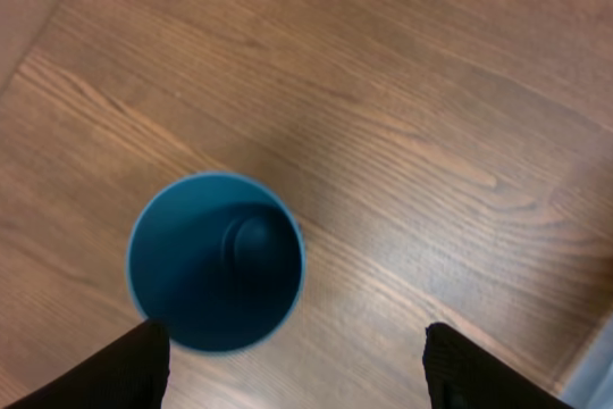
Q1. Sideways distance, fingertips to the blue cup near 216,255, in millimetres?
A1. Left 69 millimetres

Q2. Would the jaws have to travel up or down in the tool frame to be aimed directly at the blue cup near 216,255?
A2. Down

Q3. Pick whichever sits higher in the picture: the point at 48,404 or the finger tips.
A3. The finger tips

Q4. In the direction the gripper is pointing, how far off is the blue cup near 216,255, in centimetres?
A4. 18.6 centimetres

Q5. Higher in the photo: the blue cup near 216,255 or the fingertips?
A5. The blue cup near 216,255

